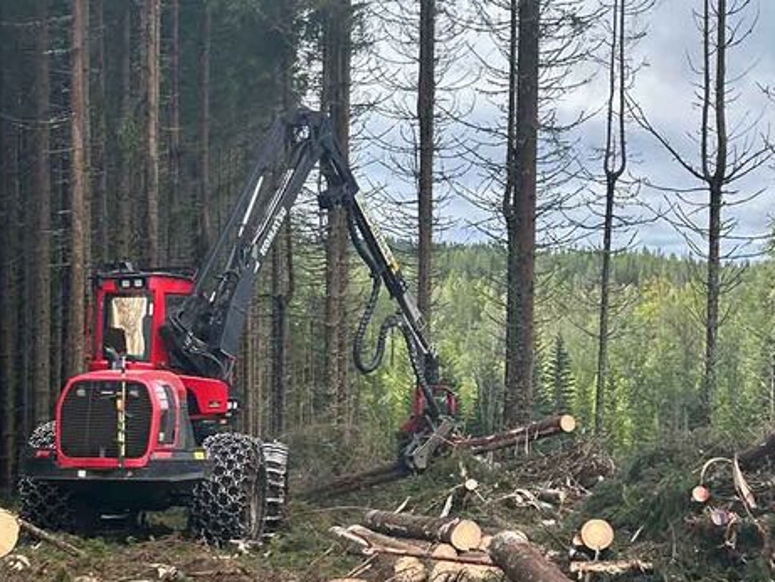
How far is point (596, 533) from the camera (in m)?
9.24
